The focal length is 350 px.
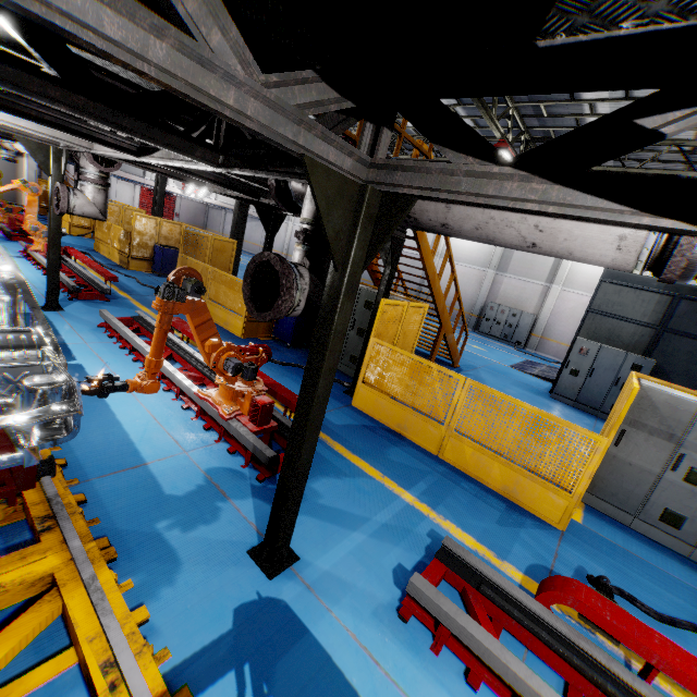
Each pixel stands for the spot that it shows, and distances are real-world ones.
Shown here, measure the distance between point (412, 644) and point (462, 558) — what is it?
0.91m

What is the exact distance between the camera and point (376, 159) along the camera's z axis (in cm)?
244

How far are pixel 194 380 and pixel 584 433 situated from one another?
618cm

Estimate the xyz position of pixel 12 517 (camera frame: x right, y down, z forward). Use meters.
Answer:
(-2.89, 1.46, 3.00)

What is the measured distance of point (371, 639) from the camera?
2.88 m

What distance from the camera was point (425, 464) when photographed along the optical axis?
18.7ft

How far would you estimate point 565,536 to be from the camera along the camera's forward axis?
4859 millimetres

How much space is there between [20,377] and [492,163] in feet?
14.8

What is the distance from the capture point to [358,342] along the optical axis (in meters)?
8.55

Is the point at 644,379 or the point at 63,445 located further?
the point at 644,379

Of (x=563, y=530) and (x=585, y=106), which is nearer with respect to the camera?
(x=563, y=530)

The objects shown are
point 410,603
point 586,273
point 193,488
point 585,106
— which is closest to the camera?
point 410,603

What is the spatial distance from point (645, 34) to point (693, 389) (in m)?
12.7

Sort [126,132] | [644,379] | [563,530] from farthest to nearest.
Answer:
[644,379]
[563,530]
[126,132]

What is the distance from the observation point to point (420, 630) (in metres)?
3.06

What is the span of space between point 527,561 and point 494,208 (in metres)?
4.22

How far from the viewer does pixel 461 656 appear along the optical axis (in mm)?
2857

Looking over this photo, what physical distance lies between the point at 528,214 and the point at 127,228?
64.5 ft

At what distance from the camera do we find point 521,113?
41.7ft

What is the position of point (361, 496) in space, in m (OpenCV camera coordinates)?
(0.16, 1.93, 4.55)

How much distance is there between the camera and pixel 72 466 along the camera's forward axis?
3.79 meters

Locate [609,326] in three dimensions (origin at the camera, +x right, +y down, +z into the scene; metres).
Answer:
(8.53, -0.73, 11.39)

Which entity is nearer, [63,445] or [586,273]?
[63,445]
